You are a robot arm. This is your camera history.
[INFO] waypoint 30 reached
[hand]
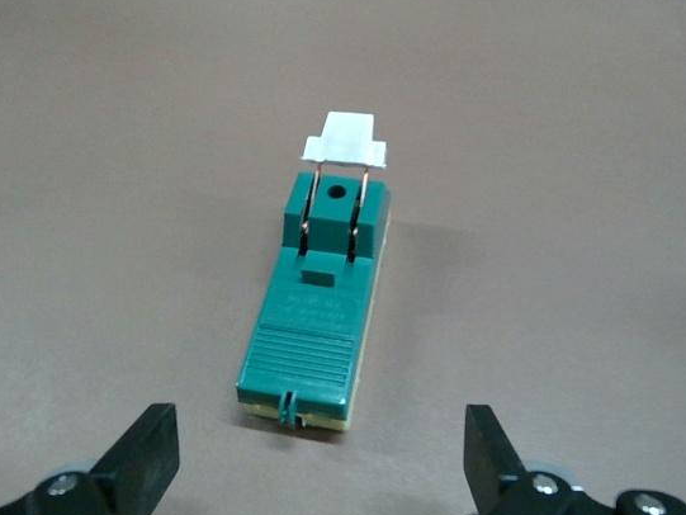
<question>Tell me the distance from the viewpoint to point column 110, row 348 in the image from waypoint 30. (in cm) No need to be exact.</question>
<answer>Estimated at 23 centimetres.</answer>
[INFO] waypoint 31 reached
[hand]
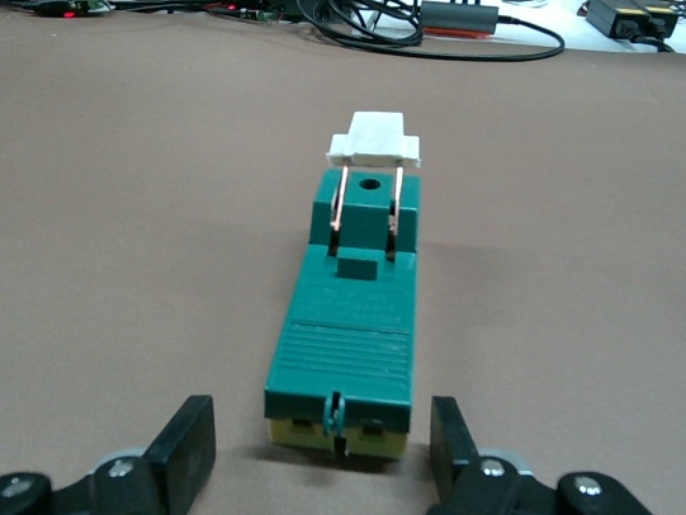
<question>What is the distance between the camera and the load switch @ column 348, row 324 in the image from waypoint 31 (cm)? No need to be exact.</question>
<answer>I'd say 16 centimetres.</answer>
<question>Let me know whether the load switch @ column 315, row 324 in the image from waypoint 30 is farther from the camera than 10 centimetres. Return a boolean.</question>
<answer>true</answer>
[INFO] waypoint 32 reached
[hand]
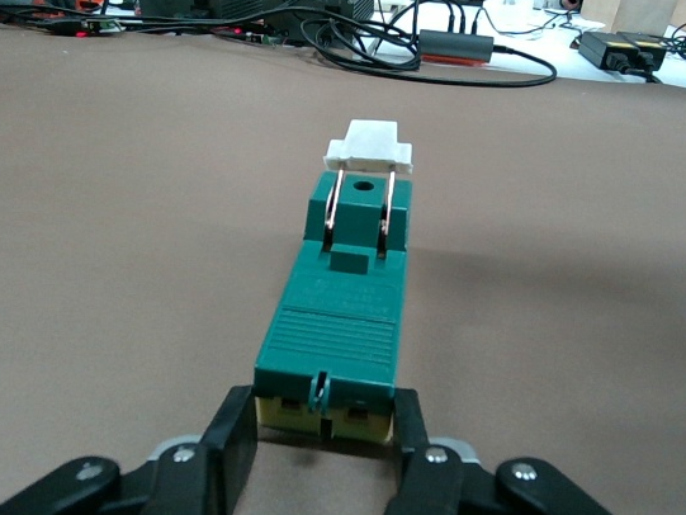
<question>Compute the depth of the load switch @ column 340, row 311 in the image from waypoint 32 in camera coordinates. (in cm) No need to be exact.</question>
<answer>Close to 17 centimetres.</answer>
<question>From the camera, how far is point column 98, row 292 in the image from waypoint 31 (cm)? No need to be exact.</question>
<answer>21 centimetres, roughly.</answer>
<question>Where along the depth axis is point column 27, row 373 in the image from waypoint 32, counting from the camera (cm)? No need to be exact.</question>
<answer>Estimated at 18 centimetres.</answer>
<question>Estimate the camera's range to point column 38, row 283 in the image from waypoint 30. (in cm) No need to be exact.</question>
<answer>Point column 38, row 283 in the image from waypoint 30 sits about 25 centimetres away.</answer>
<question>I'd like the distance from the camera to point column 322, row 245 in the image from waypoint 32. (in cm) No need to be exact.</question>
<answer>Somewhere near 20 centimetres.</answer>
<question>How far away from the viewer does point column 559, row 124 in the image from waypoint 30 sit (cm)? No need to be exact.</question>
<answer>Around 32 centimetres.</answer>
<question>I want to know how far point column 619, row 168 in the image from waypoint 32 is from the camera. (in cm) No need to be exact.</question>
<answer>Estimated at 35 centimetres.</answer>
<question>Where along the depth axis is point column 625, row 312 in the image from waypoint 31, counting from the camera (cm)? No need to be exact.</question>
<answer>21 centimetres or so.</answer>
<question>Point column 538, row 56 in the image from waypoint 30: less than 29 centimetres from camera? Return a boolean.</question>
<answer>false</answer>
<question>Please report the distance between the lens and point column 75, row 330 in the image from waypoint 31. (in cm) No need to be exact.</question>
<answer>Roughly 20 centimetres from the viewpoint.</answer>
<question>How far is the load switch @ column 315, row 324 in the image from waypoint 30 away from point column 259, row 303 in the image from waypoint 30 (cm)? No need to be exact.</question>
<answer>Just about 5 centimetres.</answer>
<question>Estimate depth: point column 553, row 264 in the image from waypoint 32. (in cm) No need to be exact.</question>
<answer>Somewhere near 25 centimetres.</answer>
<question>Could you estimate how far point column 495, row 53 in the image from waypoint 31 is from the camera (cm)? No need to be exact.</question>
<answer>Somewhere near 51 centimetres.</answer>
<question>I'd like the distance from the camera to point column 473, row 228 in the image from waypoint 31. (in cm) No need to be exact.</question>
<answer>About 26 centimetres.</answer>
